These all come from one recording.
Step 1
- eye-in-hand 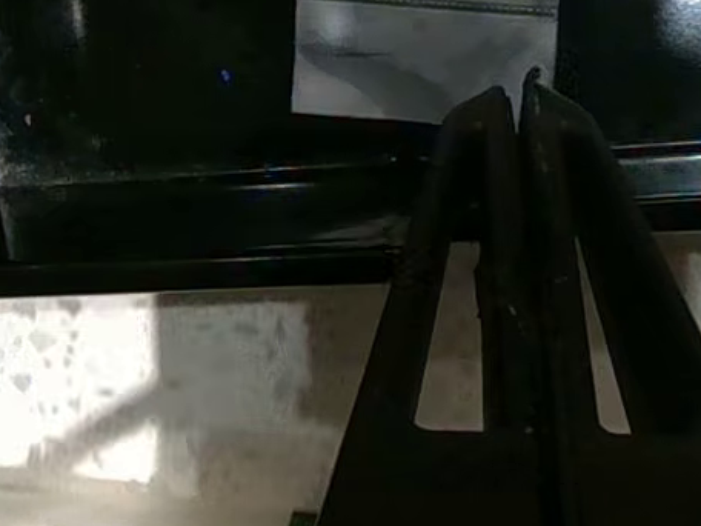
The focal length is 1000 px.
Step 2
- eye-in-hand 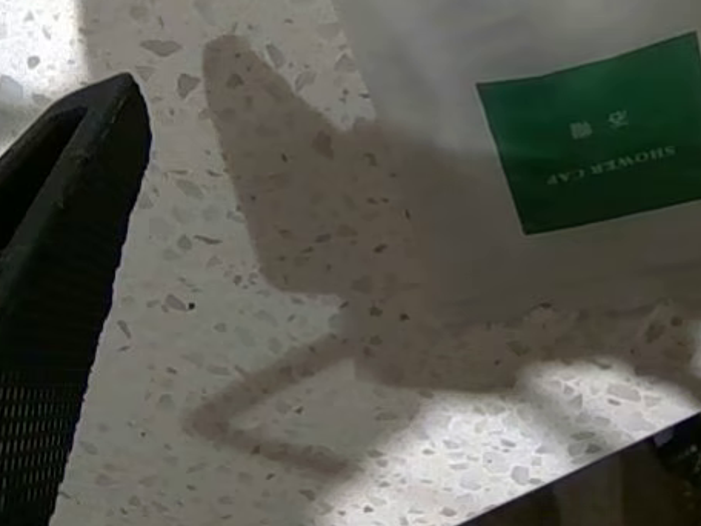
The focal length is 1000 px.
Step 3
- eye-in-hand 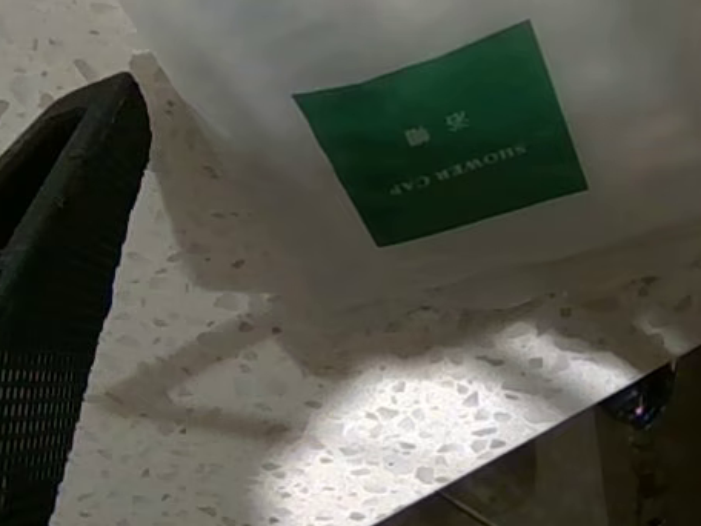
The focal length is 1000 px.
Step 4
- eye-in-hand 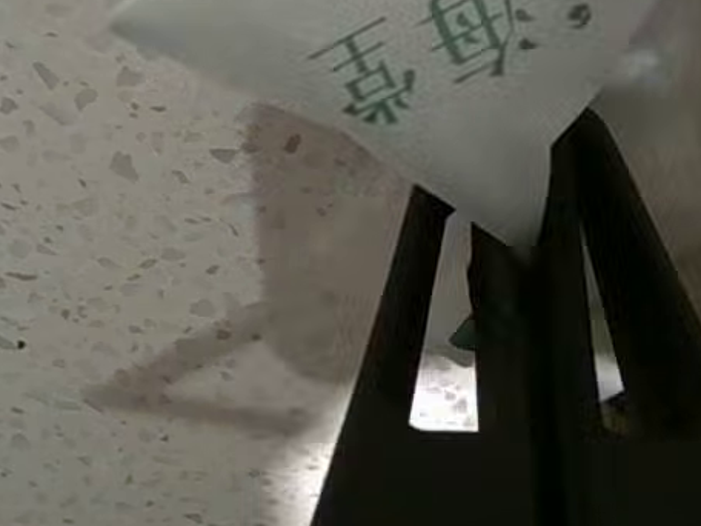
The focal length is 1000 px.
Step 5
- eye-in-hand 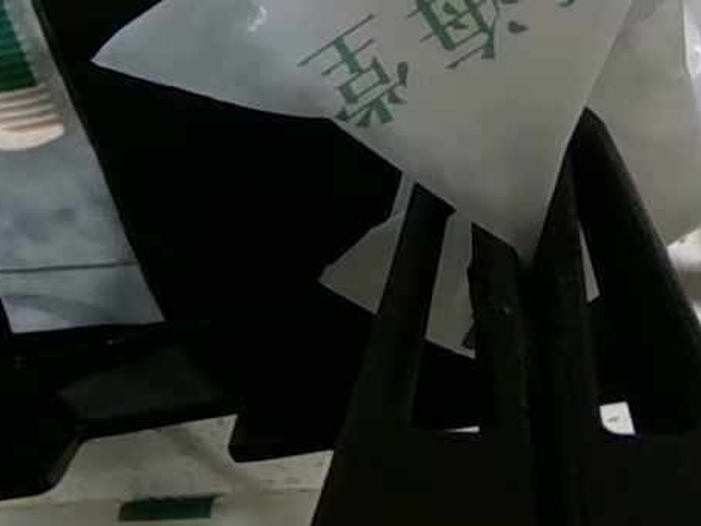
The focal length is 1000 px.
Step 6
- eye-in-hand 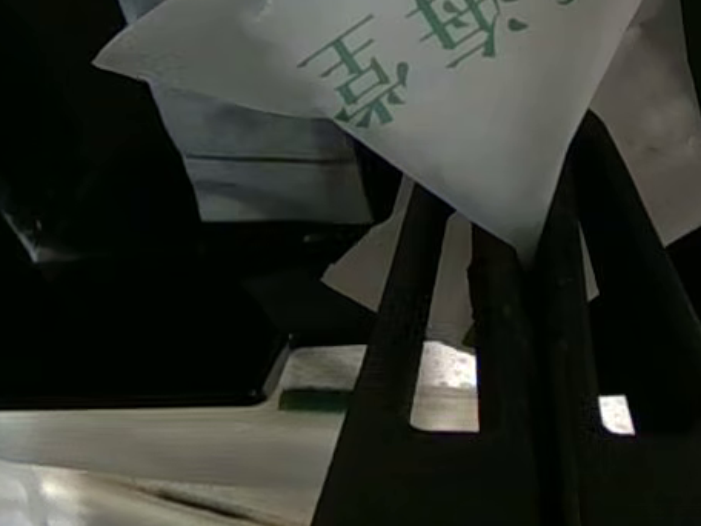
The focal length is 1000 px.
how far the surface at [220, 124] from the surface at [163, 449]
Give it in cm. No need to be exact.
12
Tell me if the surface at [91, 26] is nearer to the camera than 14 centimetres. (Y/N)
N
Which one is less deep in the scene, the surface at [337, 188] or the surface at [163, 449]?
surface at [337, 188]
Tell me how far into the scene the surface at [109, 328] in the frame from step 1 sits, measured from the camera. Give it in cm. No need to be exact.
19
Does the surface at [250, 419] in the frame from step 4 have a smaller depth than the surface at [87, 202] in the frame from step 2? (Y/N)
N
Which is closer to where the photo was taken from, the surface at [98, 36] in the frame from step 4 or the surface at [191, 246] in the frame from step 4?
surface at [98, 36] in the frame from step 4
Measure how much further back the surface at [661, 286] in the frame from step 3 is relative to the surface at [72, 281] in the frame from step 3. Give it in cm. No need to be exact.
4
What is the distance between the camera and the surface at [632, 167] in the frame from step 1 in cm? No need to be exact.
15
